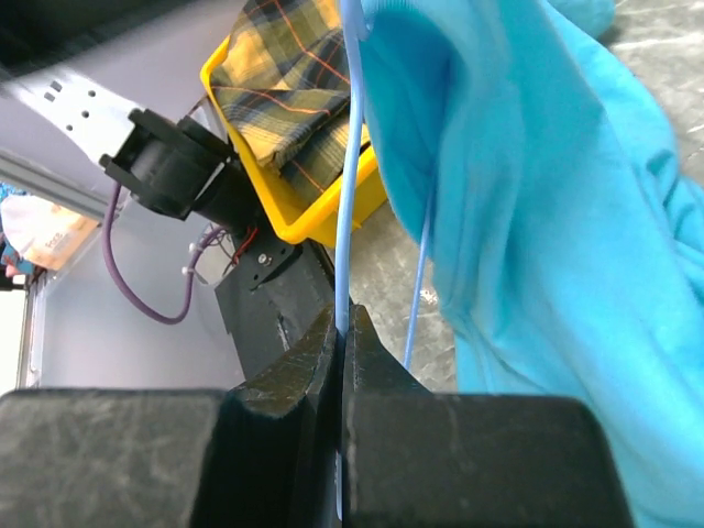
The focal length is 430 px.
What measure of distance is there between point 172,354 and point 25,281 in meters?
0.620

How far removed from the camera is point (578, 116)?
212 millimetres

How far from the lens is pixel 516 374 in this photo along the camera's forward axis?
0.248m

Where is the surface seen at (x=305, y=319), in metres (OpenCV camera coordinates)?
(-0.050, 0.051, 0.385)

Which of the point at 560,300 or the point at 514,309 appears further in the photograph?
the point at 514,309

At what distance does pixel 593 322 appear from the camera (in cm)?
19.6

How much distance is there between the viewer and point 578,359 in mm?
200

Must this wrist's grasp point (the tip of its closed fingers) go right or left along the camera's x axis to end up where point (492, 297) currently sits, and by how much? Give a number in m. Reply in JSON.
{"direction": "right", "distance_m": 0.079}

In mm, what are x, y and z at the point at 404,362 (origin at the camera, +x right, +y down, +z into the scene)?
(31, 73, 313)

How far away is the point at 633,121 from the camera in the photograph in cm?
24.3

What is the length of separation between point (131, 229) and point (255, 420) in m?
0.717

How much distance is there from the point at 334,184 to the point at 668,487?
0.868 ft

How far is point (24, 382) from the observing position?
696 millimetres

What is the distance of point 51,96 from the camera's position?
0.351 m

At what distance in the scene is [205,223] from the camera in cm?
54.3

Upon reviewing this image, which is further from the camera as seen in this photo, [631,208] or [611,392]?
[631,208]

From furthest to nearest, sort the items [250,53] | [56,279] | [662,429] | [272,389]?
[56,279] → [250,53] → [662,429] → [272,389]

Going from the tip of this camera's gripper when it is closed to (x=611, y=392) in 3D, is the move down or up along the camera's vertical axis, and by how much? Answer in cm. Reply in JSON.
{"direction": "down", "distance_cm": 3.7}

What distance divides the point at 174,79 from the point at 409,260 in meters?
0.507

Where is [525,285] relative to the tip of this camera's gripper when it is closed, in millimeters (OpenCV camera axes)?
(94, -6, 83)

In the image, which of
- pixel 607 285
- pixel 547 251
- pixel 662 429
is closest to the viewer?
pixel 662 429

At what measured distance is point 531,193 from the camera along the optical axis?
22.4 cm

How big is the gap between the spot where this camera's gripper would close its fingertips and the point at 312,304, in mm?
242

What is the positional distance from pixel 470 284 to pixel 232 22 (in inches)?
22.37

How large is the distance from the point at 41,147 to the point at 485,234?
67.4 centimetres

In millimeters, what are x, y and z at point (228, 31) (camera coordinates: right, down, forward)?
(-193, -335, 622)

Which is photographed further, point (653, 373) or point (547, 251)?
point (547, 251)
